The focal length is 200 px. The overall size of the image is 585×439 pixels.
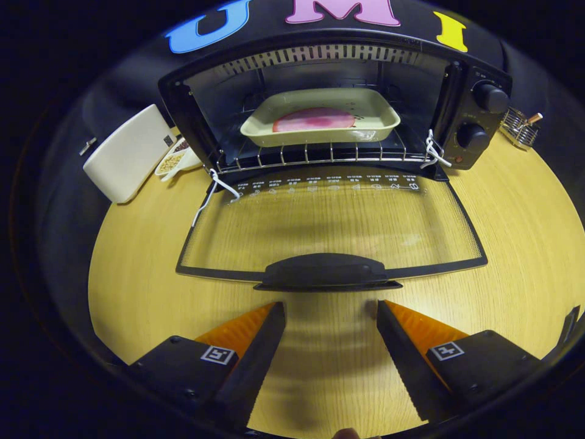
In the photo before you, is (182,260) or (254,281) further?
(182,260)

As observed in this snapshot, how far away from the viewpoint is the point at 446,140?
149 mm

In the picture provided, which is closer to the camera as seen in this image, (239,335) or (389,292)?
(239,335)

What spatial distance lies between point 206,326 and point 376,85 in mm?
505

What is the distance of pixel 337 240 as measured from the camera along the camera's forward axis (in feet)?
0.621

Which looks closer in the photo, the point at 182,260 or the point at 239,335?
the point at 239,335

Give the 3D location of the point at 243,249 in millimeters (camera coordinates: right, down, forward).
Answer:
(-53, 36, 207)

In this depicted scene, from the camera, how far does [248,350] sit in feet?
0.265

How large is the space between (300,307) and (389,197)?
0.163 metres

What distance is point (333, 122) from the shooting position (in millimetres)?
178

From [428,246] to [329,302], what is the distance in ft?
0.381

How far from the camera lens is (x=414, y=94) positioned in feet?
0.567

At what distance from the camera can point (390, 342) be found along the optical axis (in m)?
0.092

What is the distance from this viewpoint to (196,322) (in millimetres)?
173

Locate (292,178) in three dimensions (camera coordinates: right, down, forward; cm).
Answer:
(-0.2, -5.8, 24.7)

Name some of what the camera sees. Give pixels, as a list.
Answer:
- small wire rack [520, 126]
- white rectangular box [126, 152]
- black toaster oven [334, 104]

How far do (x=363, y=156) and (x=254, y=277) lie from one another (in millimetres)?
170

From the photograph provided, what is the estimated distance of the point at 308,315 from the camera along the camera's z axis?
15.8cm
